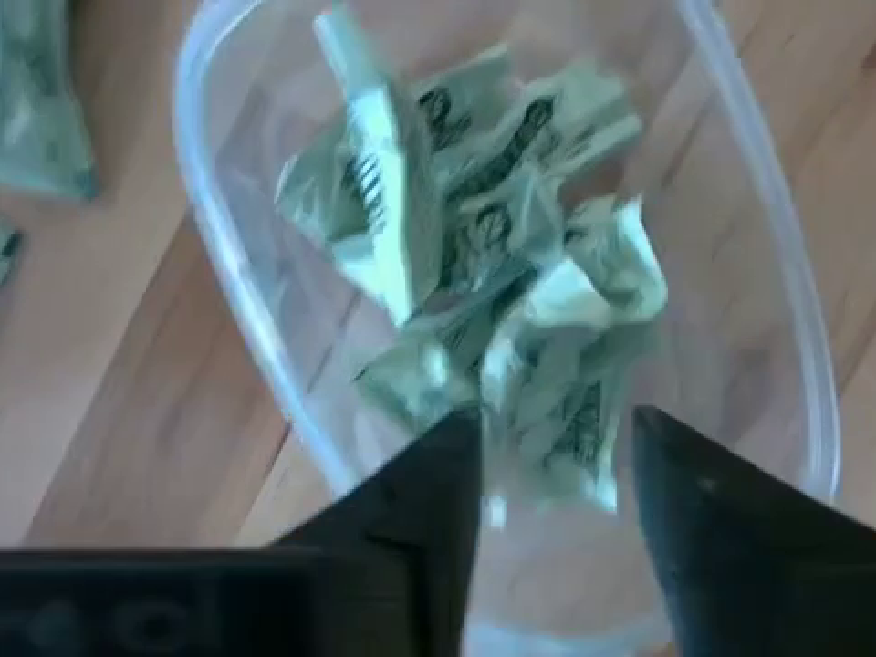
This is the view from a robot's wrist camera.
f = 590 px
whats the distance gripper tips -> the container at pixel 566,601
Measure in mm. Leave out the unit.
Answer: 86
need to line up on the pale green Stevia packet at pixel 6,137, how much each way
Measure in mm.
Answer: left 112 and up 52
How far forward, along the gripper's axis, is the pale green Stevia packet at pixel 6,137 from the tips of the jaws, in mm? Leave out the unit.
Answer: 27
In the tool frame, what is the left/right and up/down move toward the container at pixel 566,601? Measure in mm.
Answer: right 6 and down 77
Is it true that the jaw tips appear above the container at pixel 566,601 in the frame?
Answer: yes
